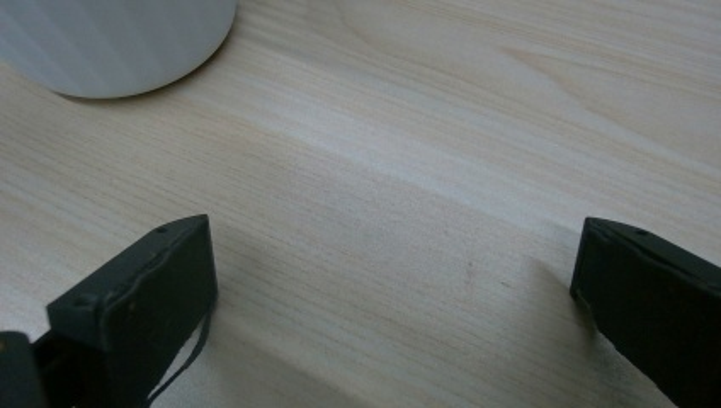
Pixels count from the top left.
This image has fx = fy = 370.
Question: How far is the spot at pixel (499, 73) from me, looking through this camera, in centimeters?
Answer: 13.4 cm

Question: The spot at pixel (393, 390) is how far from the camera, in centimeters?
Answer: 8.7 cm

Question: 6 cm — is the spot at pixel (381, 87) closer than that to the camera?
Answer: nope

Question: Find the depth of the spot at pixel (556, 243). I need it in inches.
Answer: 4.1 in

